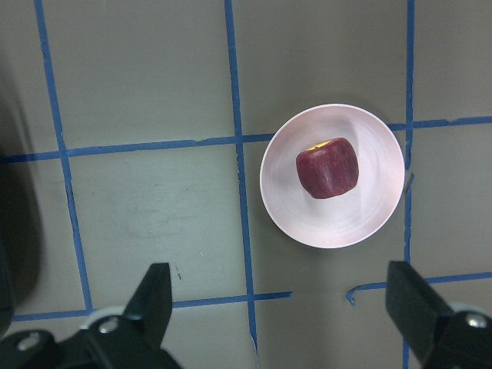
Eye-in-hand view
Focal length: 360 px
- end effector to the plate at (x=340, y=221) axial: 14 inches
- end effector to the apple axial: 11 inches
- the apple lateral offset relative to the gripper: Right: 3 inches
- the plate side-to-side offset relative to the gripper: Right: 4 inches
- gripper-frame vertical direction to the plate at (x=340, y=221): Down
